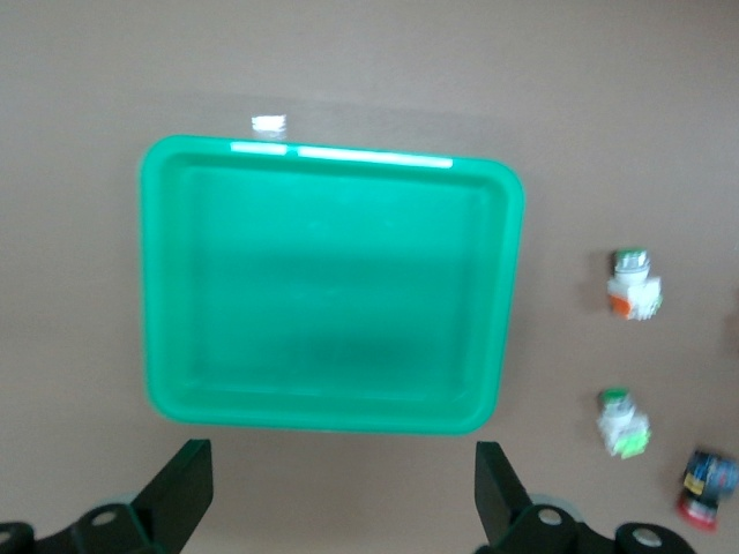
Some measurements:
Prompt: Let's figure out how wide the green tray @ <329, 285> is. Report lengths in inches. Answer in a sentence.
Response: The physical width of the green tray @ <329, 285> comes out to 12.8 inches.

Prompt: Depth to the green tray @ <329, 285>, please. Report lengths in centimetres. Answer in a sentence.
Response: The camera is separated from the green tray @ <329, 285> by 42.8 centimetres.

